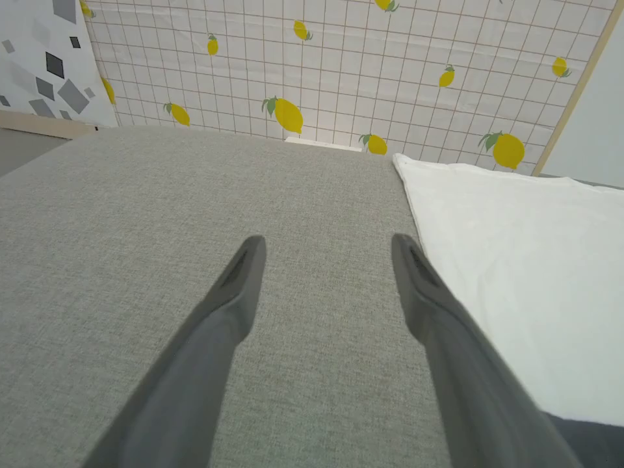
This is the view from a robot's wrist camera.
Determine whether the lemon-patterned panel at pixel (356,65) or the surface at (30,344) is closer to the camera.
The surface at (30,344)
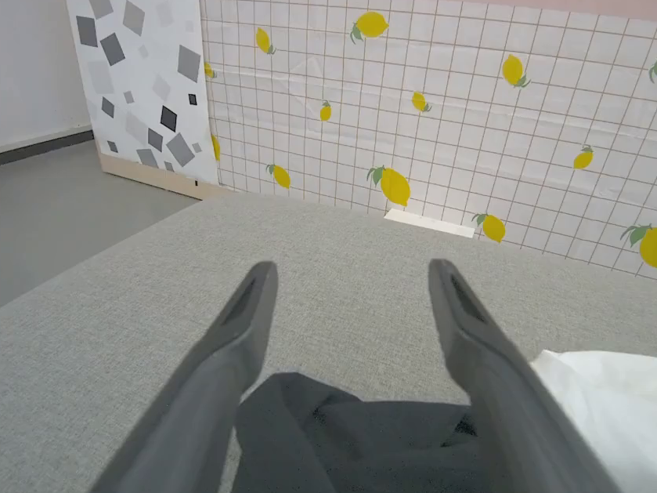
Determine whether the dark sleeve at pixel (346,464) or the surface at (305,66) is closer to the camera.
The dark sleeve at pixel (346,464)
